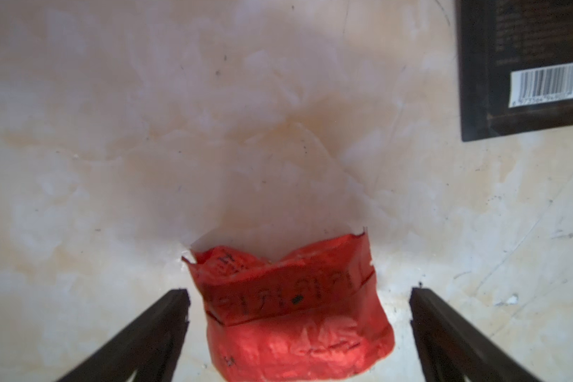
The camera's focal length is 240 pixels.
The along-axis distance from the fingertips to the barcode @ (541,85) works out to 6.1 cm.
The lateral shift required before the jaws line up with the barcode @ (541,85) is 12.2 cm to the right.
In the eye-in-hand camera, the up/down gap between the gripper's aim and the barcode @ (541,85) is 6.8 cm up.
